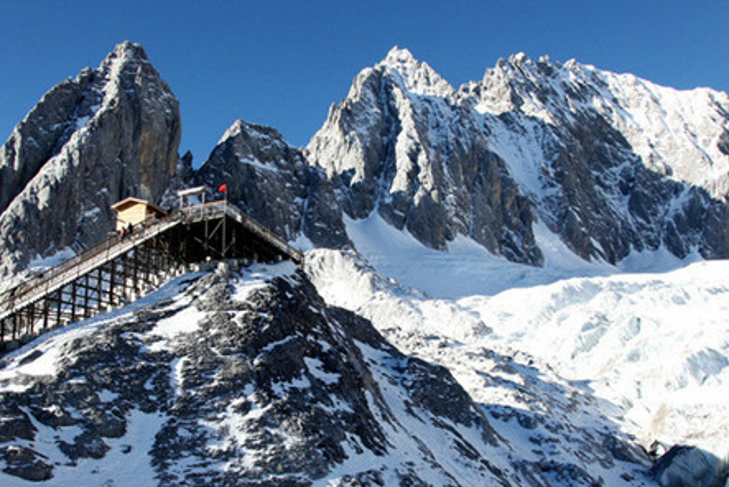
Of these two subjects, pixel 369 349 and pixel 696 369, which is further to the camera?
pixel 696 369

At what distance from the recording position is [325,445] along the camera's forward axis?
109ft

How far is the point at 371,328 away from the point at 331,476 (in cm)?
3380

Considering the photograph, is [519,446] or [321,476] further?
[519,446]

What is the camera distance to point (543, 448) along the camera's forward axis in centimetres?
6060

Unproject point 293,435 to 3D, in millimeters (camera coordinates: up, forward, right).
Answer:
(-9087, 33294, -3357)

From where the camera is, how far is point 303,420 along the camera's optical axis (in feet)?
112

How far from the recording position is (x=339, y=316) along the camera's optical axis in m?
61.4

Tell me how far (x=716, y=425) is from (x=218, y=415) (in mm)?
54021

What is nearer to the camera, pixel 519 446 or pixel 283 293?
pixel 283 293

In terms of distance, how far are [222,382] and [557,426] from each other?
40.5 meters

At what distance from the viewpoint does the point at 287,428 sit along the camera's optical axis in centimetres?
3363

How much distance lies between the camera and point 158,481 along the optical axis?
29818 mm

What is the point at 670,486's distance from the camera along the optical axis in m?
64.3

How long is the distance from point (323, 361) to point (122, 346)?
1110 cm

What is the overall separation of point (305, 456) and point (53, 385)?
12553 millimetres

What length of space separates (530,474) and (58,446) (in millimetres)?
34890

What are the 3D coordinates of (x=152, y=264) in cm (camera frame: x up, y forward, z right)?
(-145, 4851, -1462)

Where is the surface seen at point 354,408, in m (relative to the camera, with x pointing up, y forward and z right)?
(-8.83, 37.75, -0.55)

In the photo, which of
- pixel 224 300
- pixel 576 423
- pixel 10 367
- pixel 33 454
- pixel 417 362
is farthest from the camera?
pixel 576 423

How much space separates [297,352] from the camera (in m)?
39.2

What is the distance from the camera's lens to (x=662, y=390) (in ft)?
256

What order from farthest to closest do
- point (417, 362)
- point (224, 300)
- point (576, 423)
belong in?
point (576, 423) > point (417, 362) > point (224, 300)
